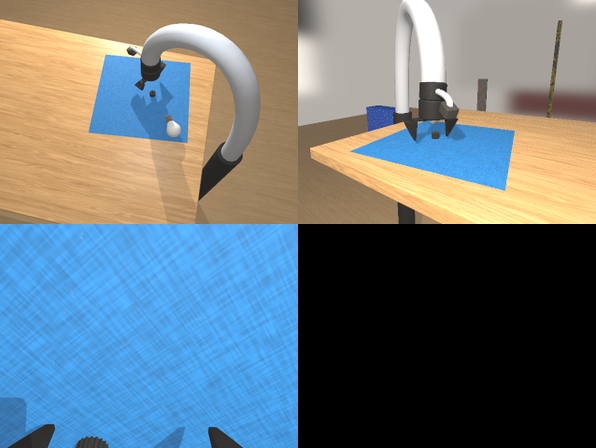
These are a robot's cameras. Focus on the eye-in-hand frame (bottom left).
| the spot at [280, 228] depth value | 9 cm. |
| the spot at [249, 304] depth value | 10 cm. |
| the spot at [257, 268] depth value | 10 cm. |
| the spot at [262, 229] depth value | 9 cm. |
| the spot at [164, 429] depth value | 14 cm. |
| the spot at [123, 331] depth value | 11 cm. |
